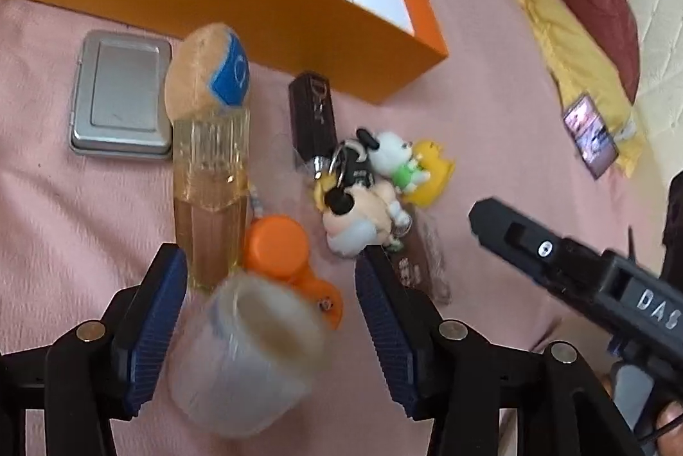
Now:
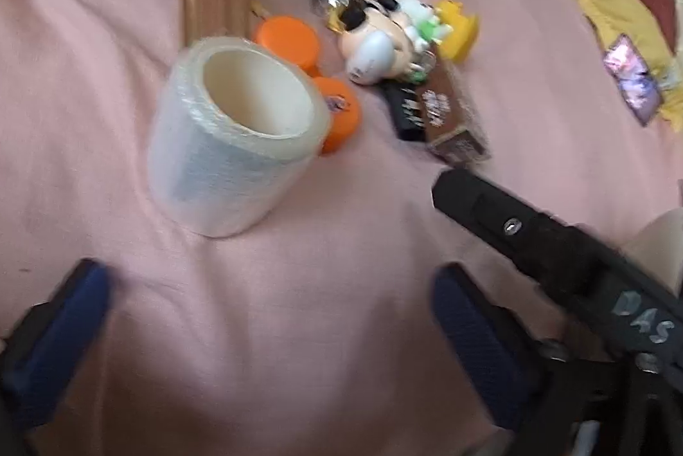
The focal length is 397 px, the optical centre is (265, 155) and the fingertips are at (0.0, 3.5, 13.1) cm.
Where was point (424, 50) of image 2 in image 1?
[404, 223]
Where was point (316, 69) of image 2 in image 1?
[307, 270]
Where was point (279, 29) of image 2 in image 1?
[272, 235]
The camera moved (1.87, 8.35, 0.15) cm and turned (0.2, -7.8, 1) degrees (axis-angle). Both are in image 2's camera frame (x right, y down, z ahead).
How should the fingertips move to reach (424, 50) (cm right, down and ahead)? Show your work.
Same point in image 1: (404, 223)
Lens distortion: too large to triangulate
Estimated depth ≈ 17.5 cm
Right of the camera ≈ 7.6 cm
Down from the camera ≈ -5.0 cm
Offset = (right, down, depth) − fingertips = (7.6, -5.0, 17.5) − (0.0, 3.5, 13.1) = (7.6, -8.5, 4.4) cm
Between the fingers? no
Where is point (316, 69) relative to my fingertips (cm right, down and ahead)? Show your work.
Same point in image 1: (307, 270)
Lens distortion: small
Without the rotation = (307, 270) rotated by (-0.2, 7.8, -1) degrees = (365, 273)
Shift in y = 273 − 69 = 204 px
Pixels from centre = 273 − 155 = 118 px
Depth = (focal length × move down − pixels from centre × move ahead) / shift = (397 × 8.35 − 118 × 0.15) / 204 = (3314.95 − 17.7) / 204 = 3297.25 / 204 = 16.2 cm
Right of the camera = (x − centre x) × depth / focal length = (316 − 265) × 16.2 / 397 = 2.1 cm
Down from the camera = (y − centre y) × depth / focal length = (69 − 155) × 16.2 / 397 = -3.5 cm
Offset = (right, down, depth) − fingertips = (2.1, -3.5, 16.2) − (0.0, 3.5, 13.1) = (2.1, -7.0, 3.1) cm
Between the fingers? no
